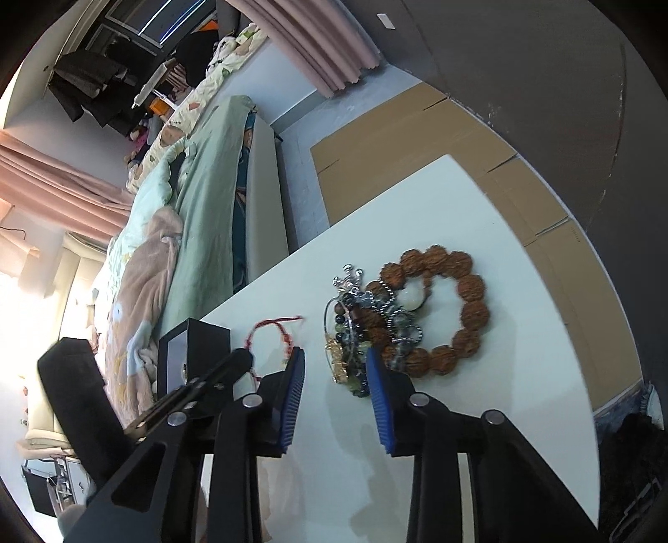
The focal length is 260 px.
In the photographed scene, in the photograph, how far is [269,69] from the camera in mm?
1088

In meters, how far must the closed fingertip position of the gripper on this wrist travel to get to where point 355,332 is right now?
0.045

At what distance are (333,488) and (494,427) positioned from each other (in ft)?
0.557

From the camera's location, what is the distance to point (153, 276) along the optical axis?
1.719 feet

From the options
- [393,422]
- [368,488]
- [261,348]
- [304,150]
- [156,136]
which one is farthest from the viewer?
[156,136]

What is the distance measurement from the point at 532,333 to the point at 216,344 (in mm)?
309

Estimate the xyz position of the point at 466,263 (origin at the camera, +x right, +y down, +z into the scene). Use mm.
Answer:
(86, -15, 151)

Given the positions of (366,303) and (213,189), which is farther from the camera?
(213,189)

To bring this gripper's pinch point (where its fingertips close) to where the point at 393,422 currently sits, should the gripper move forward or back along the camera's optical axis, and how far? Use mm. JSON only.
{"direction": "back", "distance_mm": 58}

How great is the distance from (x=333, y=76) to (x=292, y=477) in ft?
5.342

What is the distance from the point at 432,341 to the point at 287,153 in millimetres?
1460

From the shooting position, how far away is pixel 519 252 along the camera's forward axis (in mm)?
143

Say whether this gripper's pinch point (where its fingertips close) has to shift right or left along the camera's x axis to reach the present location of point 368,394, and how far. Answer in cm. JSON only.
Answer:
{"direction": "right", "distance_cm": 2.3}

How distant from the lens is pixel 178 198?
2.283 feet

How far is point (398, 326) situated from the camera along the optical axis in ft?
0.542

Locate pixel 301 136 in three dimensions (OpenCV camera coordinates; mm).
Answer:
(-193, -886, 1328)

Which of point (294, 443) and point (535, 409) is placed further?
point (294, 443)

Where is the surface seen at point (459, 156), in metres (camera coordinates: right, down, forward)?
(0.414, -0.426, 0.693)

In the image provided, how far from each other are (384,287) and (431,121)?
966mm

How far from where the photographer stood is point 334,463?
17.5 centimetres

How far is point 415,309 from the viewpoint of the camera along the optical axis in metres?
0.180

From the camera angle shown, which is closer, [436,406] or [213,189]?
[436,406]

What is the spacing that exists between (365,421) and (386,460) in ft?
0.117

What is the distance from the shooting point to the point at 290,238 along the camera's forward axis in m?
0.997

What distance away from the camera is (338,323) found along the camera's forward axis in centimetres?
20.4

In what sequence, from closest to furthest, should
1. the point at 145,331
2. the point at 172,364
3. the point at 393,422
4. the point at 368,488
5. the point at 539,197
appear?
1. the point at 393,422
2. the point at 368,488
3. the point at 172,364
4. the point at 145,331
5. the point at 539,197

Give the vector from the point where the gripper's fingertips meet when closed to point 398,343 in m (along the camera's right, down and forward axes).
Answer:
(0.040, 0.000, 0.028)
